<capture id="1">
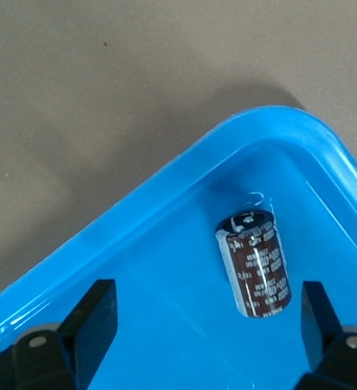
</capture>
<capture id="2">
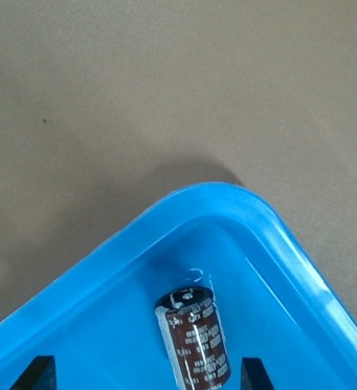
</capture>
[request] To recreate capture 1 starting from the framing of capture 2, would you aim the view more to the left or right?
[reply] left
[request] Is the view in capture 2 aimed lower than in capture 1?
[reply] no
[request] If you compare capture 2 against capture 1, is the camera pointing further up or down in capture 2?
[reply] up
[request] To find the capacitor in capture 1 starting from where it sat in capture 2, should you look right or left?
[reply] right
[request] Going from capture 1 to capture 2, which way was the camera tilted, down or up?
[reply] up
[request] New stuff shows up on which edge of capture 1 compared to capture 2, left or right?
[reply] left
